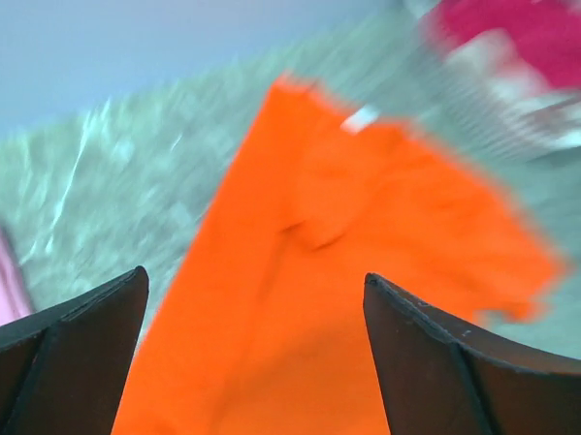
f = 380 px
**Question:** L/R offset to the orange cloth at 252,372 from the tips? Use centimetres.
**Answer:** It's 1.2 centimetres to the left.

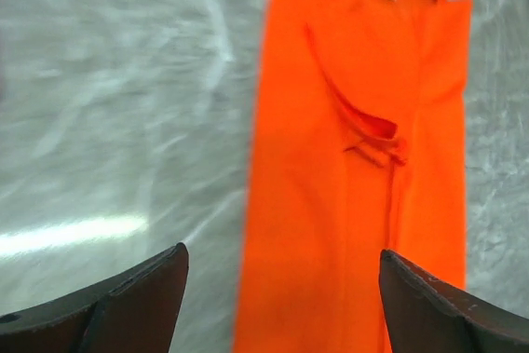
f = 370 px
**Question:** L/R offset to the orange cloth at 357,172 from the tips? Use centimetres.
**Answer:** It's 6.4 centimetres to the right.

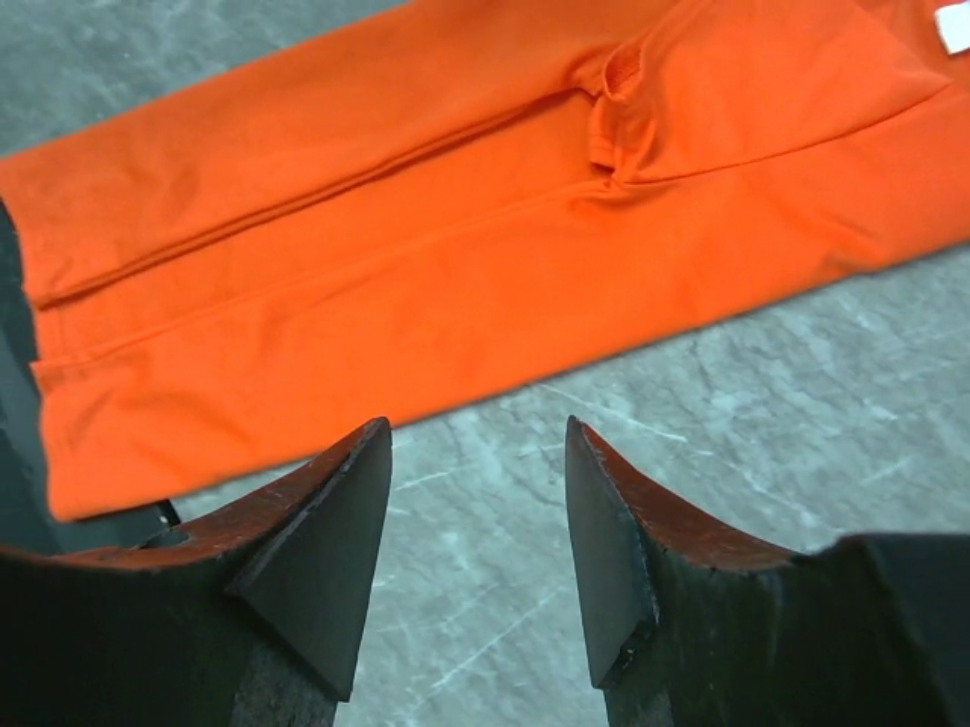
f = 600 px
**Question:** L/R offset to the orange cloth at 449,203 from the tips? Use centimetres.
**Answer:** It's 2.4 centimetres to the left.

